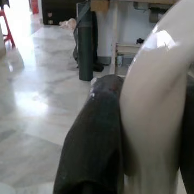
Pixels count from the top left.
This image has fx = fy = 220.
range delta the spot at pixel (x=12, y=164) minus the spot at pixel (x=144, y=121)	1.010 m
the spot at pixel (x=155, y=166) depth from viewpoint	0.071 m
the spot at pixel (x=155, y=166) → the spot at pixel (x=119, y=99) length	0.025 m
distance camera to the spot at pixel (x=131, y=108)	0.063 m
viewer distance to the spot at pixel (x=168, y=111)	0.061 m
